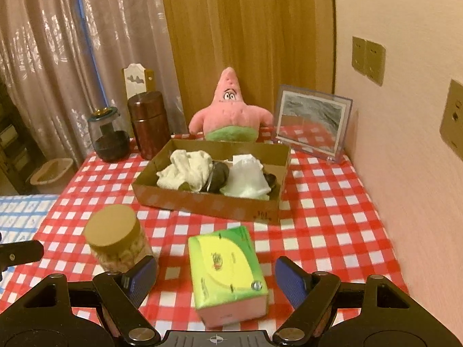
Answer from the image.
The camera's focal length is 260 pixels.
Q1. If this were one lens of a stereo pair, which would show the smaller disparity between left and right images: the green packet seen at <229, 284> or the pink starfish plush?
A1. the pink starfish plush

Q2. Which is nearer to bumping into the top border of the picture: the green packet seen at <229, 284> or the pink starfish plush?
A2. the pink starfish plush

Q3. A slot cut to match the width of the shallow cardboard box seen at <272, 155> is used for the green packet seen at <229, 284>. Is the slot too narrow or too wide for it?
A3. too wide

